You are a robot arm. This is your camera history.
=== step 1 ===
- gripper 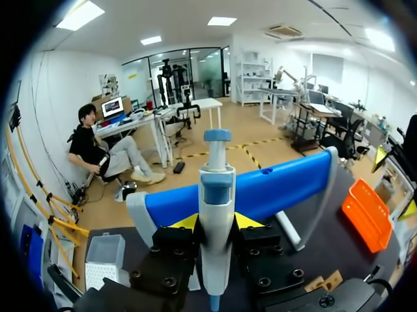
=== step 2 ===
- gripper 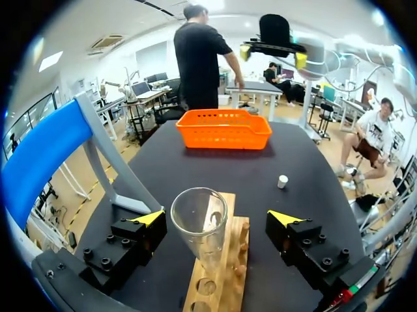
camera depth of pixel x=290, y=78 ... 3.7 meters
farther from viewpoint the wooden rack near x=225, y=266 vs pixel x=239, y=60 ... pixel x=239, y=60
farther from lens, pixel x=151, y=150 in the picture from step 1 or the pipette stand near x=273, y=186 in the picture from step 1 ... pixel x=151, y=150 in the picture from step 1
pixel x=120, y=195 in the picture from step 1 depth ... 1.4 meters
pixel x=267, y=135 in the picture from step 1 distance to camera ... 2.4 meters
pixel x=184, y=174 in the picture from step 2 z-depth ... 0.4 meters
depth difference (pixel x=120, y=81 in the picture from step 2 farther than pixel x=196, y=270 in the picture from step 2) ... 3.6 meters
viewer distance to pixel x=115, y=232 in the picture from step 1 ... 0.3 meters
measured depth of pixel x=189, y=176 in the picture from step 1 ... 1.7 meters
